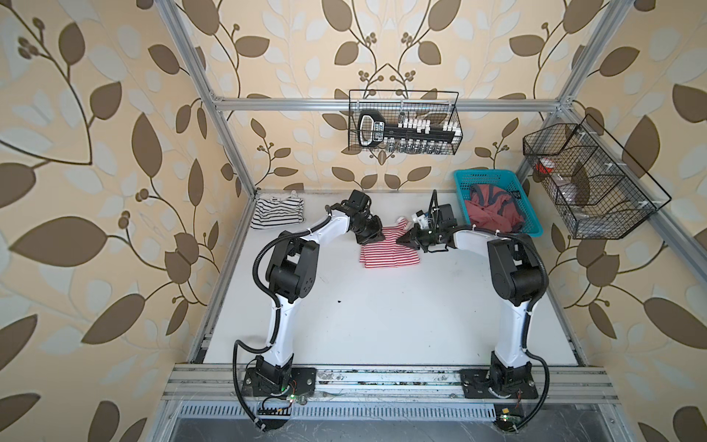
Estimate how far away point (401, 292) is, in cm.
93.5
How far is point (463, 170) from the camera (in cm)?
119.0
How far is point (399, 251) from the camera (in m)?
0.987
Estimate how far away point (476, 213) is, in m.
1.094
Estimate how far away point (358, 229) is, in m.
0.856
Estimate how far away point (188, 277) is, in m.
0.847
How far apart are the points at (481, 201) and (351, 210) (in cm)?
62.7
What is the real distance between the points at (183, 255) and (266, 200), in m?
0.410
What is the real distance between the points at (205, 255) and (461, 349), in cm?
89.7
